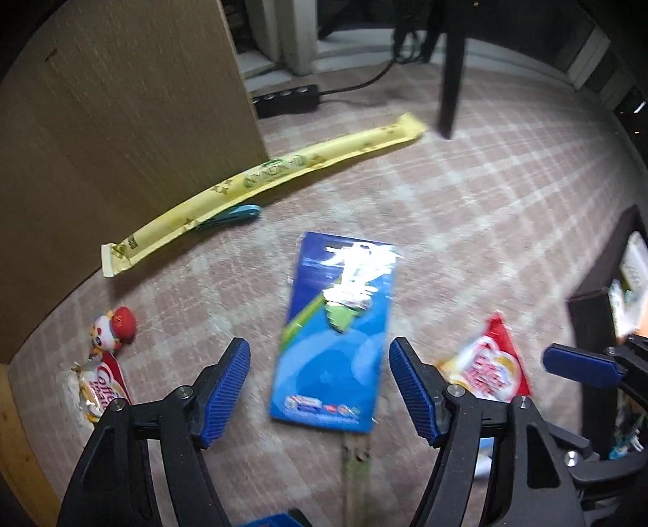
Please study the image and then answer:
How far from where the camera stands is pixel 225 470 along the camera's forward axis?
12.4 cm

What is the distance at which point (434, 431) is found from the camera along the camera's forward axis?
0.06 metres

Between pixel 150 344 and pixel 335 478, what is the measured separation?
163 millimetres

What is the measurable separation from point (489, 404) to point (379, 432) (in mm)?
89

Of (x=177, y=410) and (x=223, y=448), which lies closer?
(x=177, y=410)

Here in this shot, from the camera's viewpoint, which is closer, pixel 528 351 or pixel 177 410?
pixel 177 410

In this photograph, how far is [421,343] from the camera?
0.14 metres

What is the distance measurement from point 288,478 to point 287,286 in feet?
0.44

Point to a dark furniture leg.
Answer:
(452, 81)

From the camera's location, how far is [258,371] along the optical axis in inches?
5.62

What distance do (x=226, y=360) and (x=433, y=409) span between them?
3.13 inches

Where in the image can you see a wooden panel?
[122, 121]

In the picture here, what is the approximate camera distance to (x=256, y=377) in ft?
0.47

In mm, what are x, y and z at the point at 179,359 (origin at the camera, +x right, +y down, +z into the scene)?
(-100, 61, 146)

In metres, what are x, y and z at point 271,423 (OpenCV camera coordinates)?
(-0.032, 0.094, 0.133)

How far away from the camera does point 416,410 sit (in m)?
0.07

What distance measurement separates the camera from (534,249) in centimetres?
15.7

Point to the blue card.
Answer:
(336, 332)

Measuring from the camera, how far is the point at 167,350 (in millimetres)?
148

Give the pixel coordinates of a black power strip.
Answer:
[286,99]

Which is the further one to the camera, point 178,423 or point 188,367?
point 188,367
